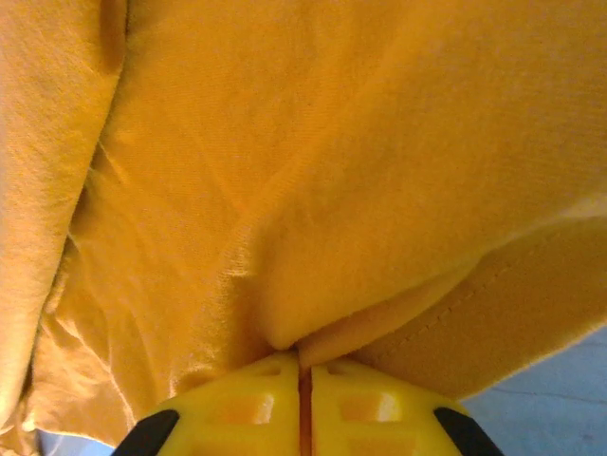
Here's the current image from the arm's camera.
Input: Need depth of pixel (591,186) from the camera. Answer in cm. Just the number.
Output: 6.1
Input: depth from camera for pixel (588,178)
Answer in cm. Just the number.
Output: 6.1
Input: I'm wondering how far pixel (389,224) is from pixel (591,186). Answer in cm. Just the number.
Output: 3.4
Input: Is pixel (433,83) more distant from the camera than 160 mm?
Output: no
